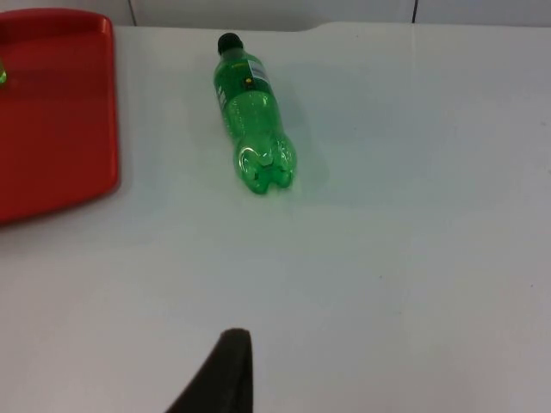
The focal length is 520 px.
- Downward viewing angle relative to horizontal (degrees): 48 deg
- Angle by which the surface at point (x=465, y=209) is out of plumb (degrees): 90 deg
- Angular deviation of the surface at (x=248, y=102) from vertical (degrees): 72 deg
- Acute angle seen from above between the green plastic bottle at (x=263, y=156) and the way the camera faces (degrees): 11 deg
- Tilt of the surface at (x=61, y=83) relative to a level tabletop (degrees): 0 deg
